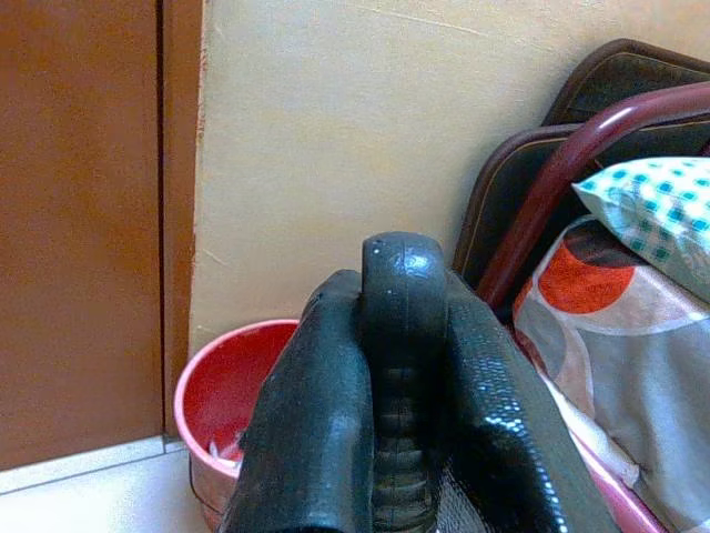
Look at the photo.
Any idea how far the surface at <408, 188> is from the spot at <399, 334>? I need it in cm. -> 62.5
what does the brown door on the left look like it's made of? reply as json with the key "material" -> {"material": "wood"}
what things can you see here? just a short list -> door, wall, bucket, bed frame, bedding, black gripper
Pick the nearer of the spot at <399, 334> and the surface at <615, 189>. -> spot at <399, 334>
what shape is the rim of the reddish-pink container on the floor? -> round
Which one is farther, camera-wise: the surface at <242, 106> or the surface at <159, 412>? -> surface at <159, 412>
